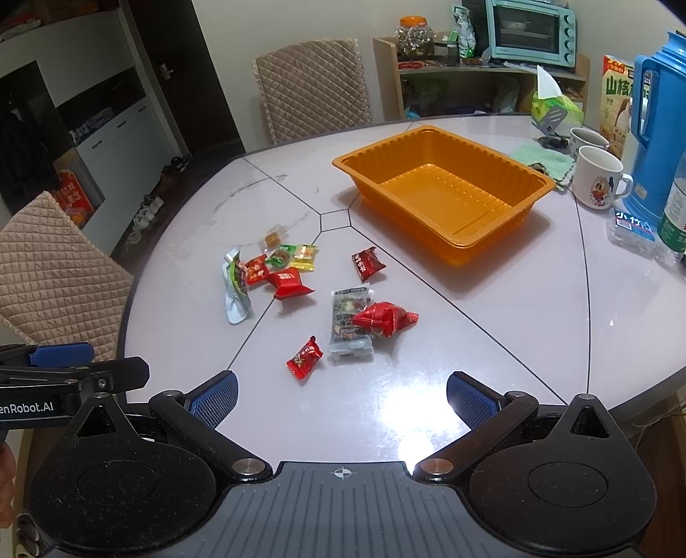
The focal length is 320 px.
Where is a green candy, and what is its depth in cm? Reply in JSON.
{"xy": [279, 256], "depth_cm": 42.7}
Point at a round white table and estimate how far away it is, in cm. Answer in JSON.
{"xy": [492, 309], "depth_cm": 33.2}
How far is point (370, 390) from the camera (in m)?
0.30
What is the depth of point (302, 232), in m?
0.48
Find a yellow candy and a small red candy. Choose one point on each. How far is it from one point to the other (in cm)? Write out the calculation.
Yellow candy: pixel (305, 256), depth ≈ 42.2 cm
Small red candy: pixel (304, 358), depth ≈ 32.1 cm
Difference in the image plane ≈ 11.7 cm
Depth difference = 42.2 − 32.1 = 10.1 cm
Straight-line distance = √(difference in the image plane² + depth difference²) = √(11.7² + 10.1²) = 15.5 cm
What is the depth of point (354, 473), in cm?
5.6
